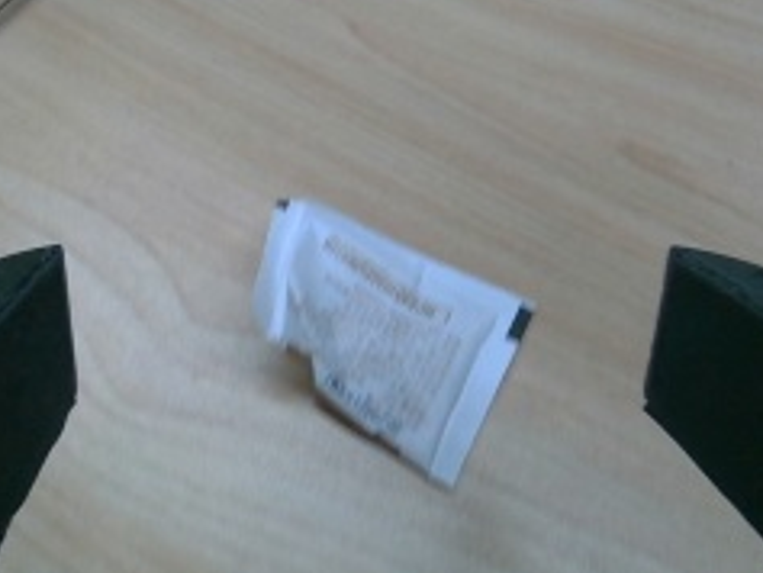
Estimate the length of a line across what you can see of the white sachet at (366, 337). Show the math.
True size: about 5.9 cm
Edges: (255, 285), (494, 397)
Apparent size = sqrt((494 - 255)^2 + (397 - 285)^2) = 264 px
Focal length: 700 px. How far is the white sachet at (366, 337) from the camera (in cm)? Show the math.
Depth = focal length * true size / apparent size = 700 * 5.9 / 264 = 15.6 cm
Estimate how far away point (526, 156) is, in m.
0.20
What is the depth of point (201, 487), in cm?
15.3
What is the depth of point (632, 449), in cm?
15.6
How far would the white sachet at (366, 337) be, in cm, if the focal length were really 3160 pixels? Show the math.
Depth = focal length * true size / apparent size = 3160 * 5.9 / 264 = 70.6 cm
